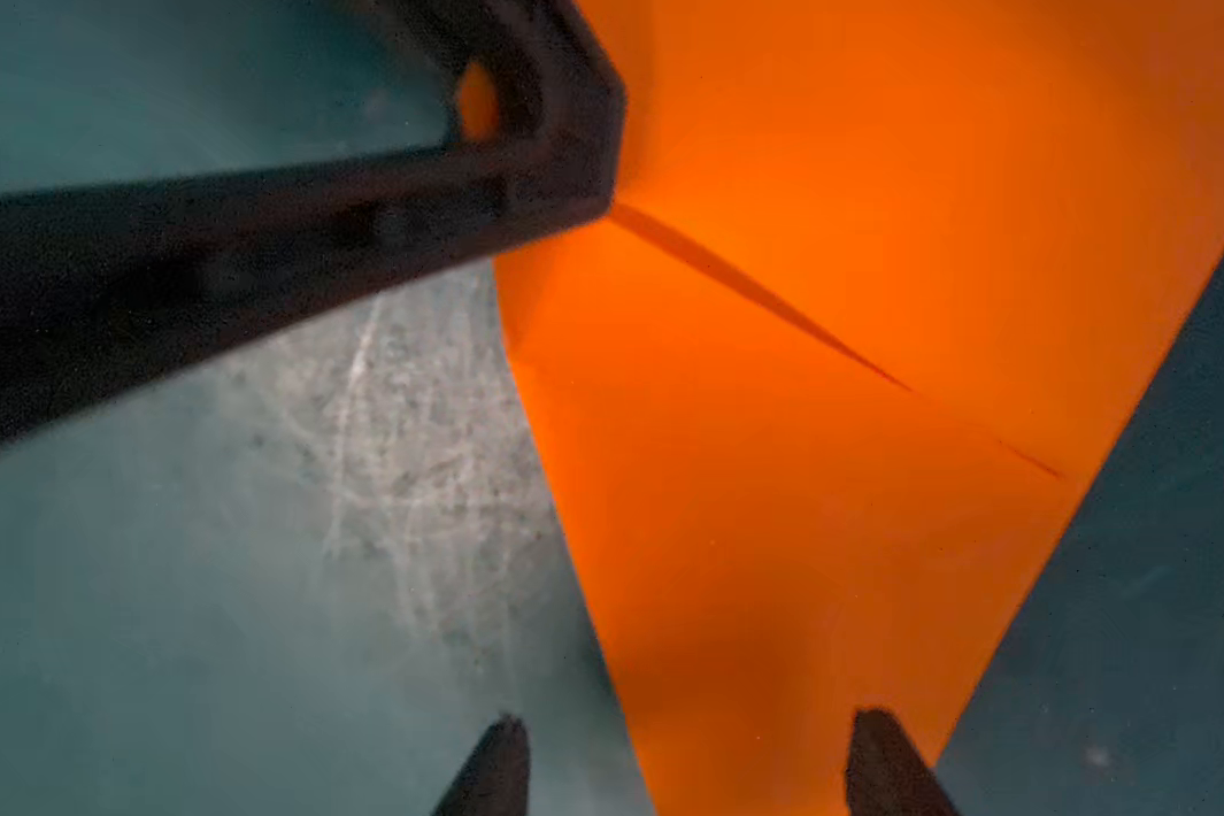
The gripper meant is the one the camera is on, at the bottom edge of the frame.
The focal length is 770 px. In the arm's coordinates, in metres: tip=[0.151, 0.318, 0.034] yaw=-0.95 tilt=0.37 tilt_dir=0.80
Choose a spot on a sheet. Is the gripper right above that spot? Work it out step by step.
Sheet: pixel (871, 99)
Spot straight below the gripper: (670, 659)
Error right in the image ≈ 0.027 m
Error up in the image ≈ 0.076 m
Image right, in the arm's axes = (cos(yaw), sin(yaw)) = (cos(-0.95), sin(-0.95)) = (0.582, -0.813)
Image up, in the arm's axes = (-sin(yaw), cos(yaw)) = (0.813, 0.582)
Move = error right * image right + error up * image up = 0.027 * (0.582, -0.813) + 0.076 * (0.813, 0.582) = (0.078, 0.022) m
Goal = tip + move = (0.151, 0.318) + (0.078, 0.022) = (0.229, 0.340) m
Distance to move = sqrt(0.078^2 + 0.022^2) = 0.081 m
Lined up (within 0.02 m)? 0.081 >= 0.02, so no
